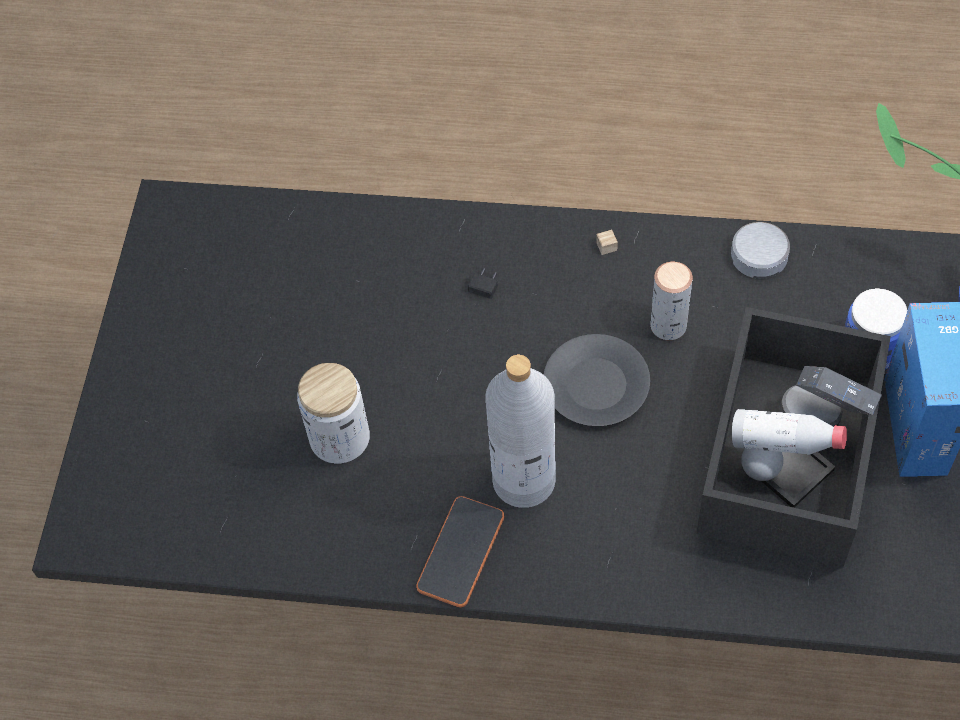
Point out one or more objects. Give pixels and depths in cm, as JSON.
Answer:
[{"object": "block", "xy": [606, 242], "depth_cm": 241.6}, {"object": "can", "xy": [671, 300], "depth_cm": 225.5}]

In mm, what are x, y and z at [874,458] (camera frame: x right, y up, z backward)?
(549, -137, -2236)

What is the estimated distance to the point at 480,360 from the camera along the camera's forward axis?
2.348 meters

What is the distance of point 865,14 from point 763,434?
1.668 m

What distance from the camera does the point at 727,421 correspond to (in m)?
2.141

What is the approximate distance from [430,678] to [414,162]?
3.679ft

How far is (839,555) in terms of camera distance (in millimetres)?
2126

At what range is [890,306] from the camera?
223.8cm

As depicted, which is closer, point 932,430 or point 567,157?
point 932,430

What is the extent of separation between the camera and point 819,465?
2227 mm

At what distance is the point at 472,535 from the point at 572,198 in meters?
1.235

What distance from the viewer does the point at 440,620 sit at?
281.2cm

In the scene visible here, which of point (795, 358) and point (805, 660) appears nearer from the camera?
point (795, 358)

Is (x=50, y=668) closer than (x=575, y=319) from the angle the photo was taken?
No

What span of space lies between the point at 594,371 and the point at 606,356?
0.030m

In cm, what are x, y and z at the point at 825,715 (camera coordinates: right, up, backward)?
(57.9, -59.6, -269.3)

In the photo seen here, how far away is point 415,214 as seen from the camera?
2.490 metres

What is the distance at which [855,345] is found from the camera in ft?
7.284
